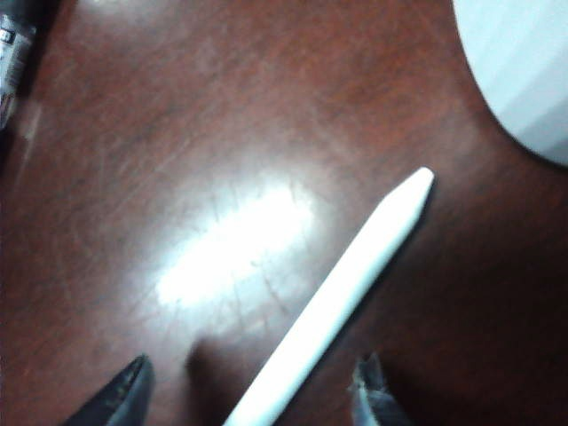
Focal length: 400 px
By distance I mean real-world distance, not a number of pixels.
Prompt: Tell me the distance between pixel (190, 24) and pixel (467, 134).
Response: 0.088 m

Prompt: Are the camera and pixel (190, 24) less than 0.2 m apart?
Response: yes

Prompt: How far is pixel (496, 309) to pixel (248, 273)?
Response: 0.065 m

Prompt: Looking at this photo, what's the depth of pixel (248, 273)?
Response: 0.114 m

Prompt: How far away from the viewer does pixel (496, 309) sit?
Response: 0.101 m

